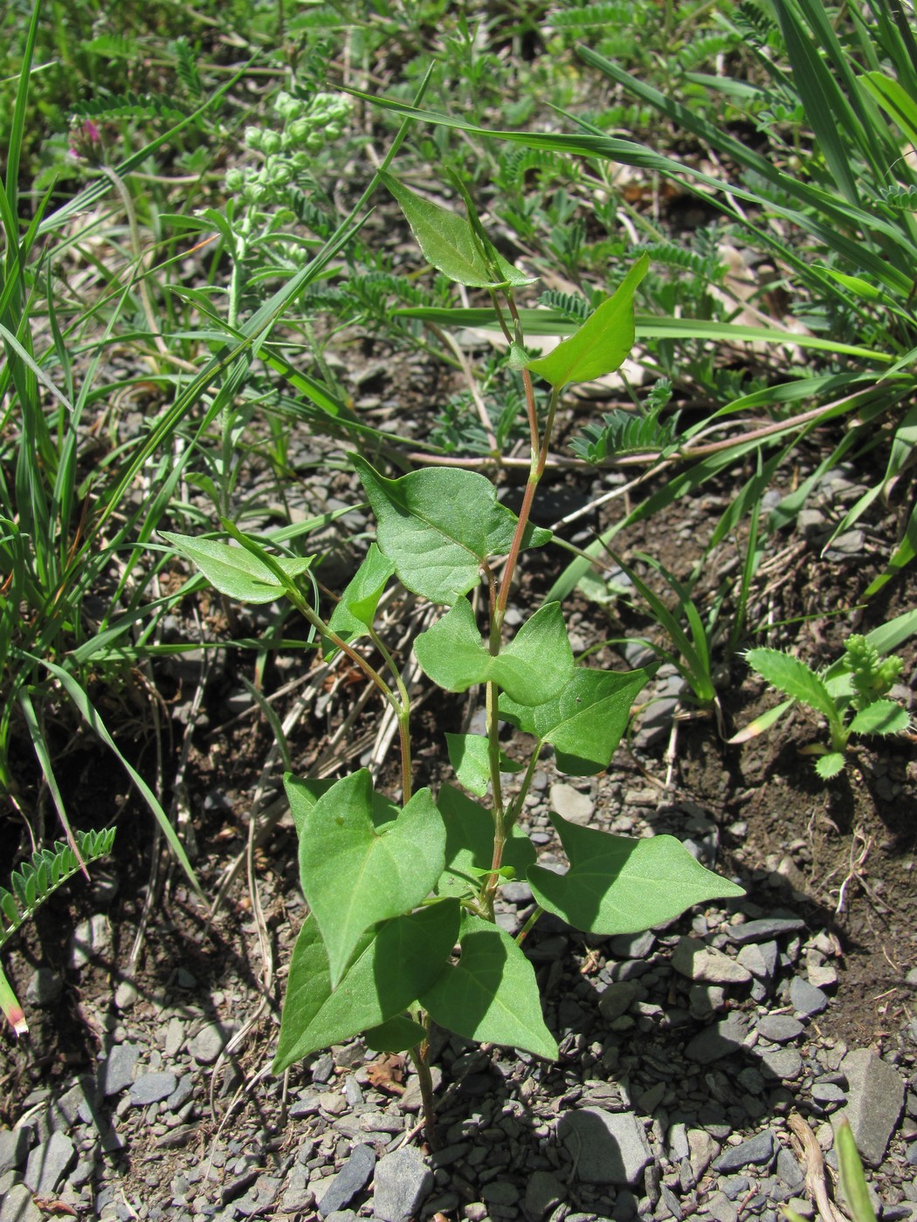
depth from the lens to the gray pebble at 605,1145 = 23 cm
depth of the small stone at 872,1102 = 23 cm
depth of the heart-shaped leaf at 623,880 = 21 cm
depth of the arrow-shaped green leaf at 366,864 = 19 cm
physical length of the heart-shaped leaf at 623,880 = 4 cm
